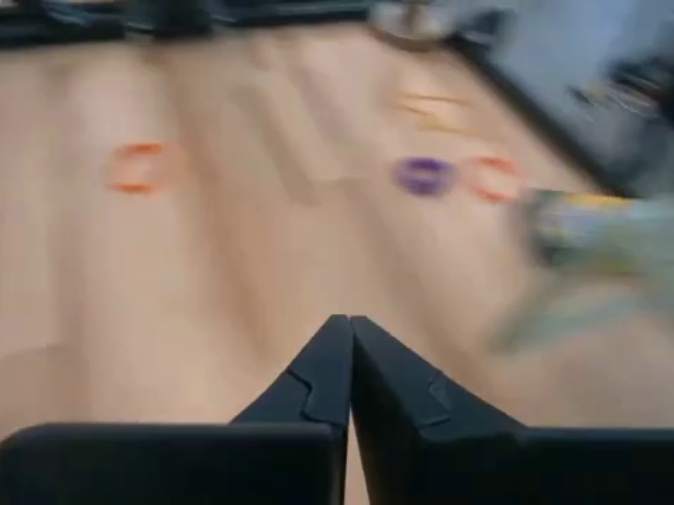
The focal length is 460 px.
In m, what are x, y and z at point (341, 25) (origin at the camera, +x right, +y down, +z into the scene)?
(0.006, -0.326, 0.653)

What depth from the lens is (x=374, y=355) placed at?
8.3 centimetres

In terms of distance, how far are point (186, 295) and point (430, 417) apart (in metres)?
0.309

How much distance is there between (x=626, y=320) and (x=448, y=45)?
0.450 metres

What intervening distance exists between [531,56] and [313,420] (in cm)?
70.5

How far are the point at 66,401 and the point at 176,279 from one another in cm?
11.2

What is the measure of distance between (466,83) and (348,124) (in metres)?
0.194

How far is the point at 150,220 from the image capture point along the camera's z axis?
0.382 metres

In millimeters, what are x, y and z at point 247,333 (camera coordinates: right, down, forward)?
(-66, 59, 331)

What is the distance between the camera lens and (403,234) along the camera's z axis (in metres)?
0.414

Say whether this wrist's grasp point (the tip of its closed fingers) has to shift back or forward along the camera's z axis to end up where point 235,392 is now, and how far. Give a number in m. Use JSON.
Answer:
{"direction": "forward", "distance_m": 0.193}

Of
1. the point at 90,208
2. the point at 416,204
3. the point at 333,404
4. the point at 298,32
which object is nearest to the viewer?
the point at 333,404

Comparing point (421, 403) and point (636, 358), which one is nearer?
point (421, 403)

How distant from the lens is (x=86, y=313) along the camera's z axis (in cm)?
32.1

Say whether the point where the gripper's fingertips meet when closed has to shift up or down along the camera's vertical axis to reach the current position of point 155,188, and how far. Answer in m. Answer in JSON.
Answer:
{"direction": "up", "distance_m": 0.078}

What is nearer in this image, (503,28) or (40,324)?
(40,324)

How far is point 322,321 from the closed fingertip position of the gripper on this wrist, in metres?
0.240

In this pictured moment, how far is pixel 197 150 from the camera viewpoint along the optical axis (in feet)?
1.464

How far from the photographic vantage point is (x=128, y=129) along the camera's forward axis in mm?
451

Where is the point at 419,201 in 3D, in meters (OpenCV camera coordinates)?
(0.079, -0.050, 0.445)

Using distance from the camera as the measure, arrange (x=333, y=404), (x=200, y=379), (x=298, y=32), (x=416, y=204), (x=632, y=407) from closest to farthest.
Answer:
(x=333, y=404) < (x=200, y=379) < (x=632, y=407) < (x=416, y=204) < (x=298, y=32)

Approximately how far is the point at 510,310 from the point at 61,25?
58.4cm

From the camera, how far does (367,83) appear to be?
1.855ft

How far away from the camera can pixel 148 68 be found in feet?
1.721

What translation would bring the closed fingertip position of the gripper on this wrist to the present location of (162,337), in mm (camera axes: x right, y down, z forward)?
(-130, 42, 209)

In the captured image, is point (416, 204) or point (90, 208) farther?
point (416, 204)

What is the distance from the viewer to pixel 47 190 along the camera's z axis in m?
0.388
